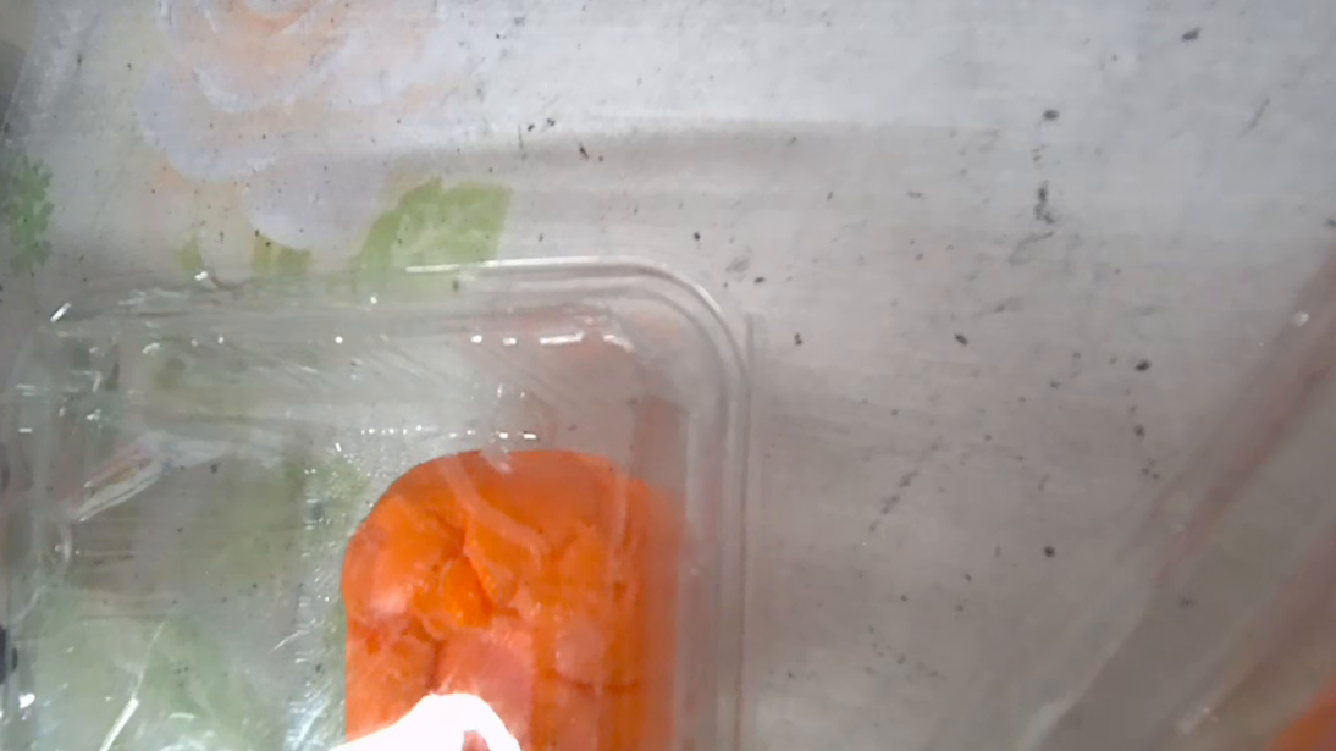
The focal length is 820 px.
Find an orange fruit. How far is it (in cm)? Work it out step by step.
Pixel: (503, 562)
Opposite edges: (348, 637), (648, 669)
Size in the image = sqrt((648 - 348)**2 + (669 - 637)**2) = 302 px
Physical size ~ 5.2 cm
Depth = focal length * physical size / size in the image = 820 * 5.2 / 302 = 14.1 cm
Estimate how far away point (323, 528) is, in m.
0.195
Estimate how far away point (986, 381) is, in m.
0.145
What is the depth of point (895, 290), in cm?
15.2
